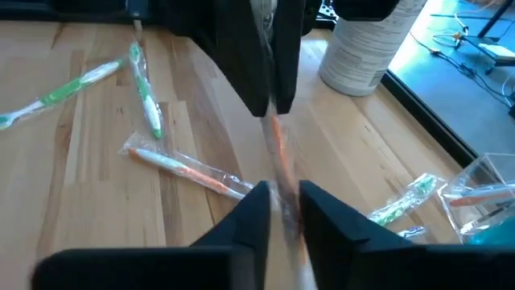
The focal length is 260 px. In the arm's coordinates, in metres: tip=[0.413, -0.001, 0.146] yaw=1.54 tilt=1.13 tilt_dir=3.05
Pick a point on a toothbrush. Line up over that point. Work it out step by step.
Toothbrush: pixel (54, 97)
Spot straight below the gripper: below the picture
Offset right in the picture ≈ -0.253 m
Offset up in the picture ≈ 0.196 m
Picture right, in the arm's axes = (cos(yaw), sin(yaw)) = (cos(1.54), sin(1.54)) = (0.031, 1.000)
Picture up, in the arm's axes = (-sin(yaw), cos(yaw)) = (-1.000, 0.031)
Move = offset right × picture right + offset up × picture up = -0.253 × (0.031, 1.000) + 0.196 × (-1.000, 0.031) = (-0.204, -0.247) m
Target = tip + move = (0.413, -0.001) + (-0.204, -0.247) = (0.209, -0.248) m
Length of the move = √((-0.204)² + (-0.247)²) = 0.320 m
Already lined up (within 0.02 m)? 0.320 ≥ 0.02, so no
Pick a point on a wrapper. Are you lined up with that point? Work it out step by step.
Wrapper: pixel (424, 186)
Spot straight below the gripper: below the picture
Offset right in the picture ≈ 0.216 m
Offset up in the picture ≈ 0.128 m
Picture right, in the arm's axes = (cos(yaw), sin(yaw)) = (cos(1.54), sin(1.54)) = (0.031, 1.000)
Picture up, in the arm's axes = (-sin(yaw), cos(yaw)) = (-1.000, 0.031)
Move = offset right × picture right + offset up × picture up = 0.216 × (0.031, 1.000) + 0.128 × (-1.000, 0.031) = (-0.121, 0.220) m
Target = tip + move = (0.413, -0.001) + (-0.121, 0.220) = (0.292, 0.219) m
Length of the move = √((-0.121)² + 0.220²) = 0.251 m
Lined up (within 0.02 m)? 0.251 ≥ 0.02, so no
